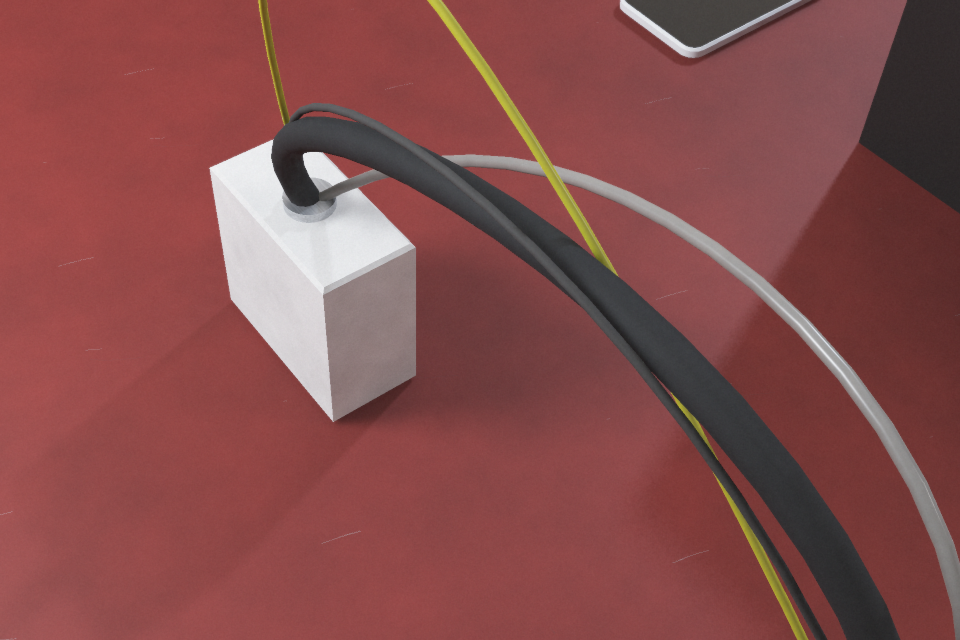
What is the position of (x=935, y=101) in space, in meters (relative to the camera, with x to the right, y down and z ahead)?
(0.259, -0.124, 0.742)

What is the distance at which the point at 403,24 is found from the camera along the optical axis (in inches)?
34.02

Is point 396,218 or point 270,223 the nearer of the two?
point 270,223

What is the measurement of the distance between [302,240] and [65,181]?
23.0cm

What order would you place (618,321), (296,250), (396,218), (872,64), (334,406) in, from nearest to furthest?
(618,321) → (296,250) → (334,406) → (396,218) → (872,64)

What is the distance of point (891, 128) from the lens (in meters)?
0.778

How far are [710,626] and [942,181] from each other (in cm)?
32.8

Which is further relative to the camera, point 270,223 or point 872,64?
point 872,64

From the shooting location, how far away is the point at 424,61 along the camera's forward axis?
33.07 inches

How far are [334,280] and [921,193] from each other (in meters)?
0.386

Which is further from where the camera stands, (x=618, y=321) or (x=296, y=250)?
(x=296, y=250)

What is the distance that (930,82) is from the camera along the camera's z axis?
73.9 centimetres

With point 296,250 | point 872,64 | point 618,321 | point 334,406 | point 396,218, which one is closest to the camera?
point 618,321

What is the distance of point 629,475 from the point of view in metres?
0.639

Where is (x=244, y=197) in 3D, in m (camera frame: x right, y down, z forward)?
(-0.111, -0.057, 0.613)

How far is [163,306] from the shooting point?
2.290 feet

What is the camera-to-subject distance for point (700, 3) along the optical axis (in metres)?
0.878

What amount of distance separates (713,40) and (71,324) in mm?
443

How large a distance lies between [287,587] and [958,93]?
452mm

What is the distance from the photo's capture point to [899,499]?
2.086ft

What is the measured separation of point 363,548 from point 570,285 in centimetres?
27.8

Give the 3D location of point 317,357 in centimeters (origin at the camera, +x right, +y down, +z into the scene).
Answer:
(-7.8, 1.8, 62.5)

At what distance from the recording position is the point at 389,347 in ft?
2.097
